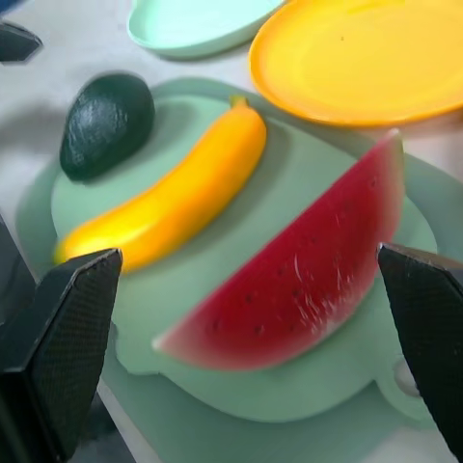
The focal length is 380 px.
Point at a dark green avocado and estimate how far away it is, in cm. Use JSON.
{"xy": [109, 124], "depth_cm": 27.3}
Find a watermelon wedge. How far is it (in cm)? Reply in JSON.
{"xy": [302, 286], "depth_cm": 15.5}
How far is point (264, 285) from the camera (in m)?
0.149
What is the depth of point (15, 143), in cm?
38.8
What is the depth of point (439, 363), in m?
0.074
